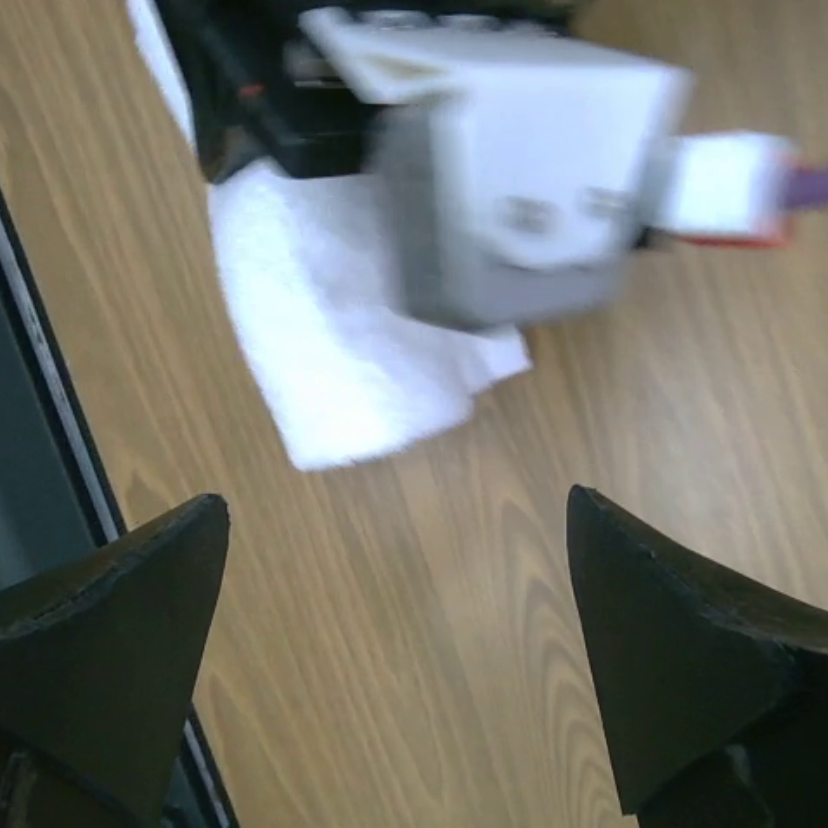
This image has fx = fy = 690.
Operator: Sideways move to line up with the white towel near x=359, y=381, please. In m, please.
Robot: Left 0.015 m
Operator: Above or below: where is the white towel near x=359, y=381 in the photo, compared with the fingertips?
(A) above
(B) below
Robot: (A) above
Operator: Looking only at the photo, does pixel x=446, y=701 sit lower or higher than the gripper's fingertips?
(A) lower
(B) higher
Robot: (A) lower
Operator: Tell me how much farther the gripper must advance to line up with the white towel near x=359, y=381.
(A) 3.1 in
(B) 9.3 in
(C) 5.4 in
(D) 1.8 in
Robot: (A) 3.1 in
